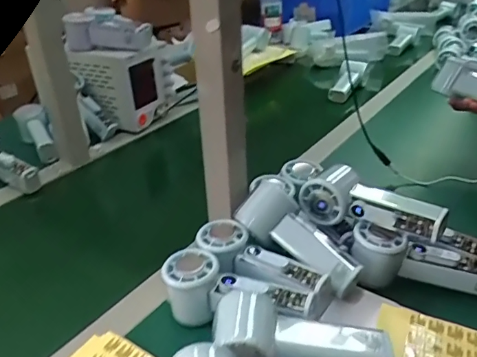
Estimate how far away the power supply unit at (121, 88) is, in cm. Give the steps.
Edge pixels: (70, 70), (163, 70)
Real size ≈ 18.2 cm
Apparent size = 163 − 70 = 93 px
Focal length ≈ 450 px
Depth = focal length × real size ÷ apparent size = 450 × 18.2 ÷ 93 = 88.1 cm
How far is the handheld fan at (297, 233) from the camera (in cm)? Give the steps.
Edge pixels: (248, 195), (346, 292)
Real size ≈ 15.0 cm
Apparent size = √((346 − 248)² + (292 − 195)²) = 138 px
Depth = focal length × real size ÷ apparent size = 450 × 15.0 ÷ 138 = 48.9 cm
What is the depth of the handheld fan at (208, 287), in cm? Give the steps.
Edge pixels: (178, 323), (265, 283)
Real size ≈ 9.5 cm
Apparent size = √((265 − 178)² + (323 − 283)²) = 96 px
Depth = focal length × real size ÷ apparent size = 450 × 9.5 ÷ 96 = 44.5 cm
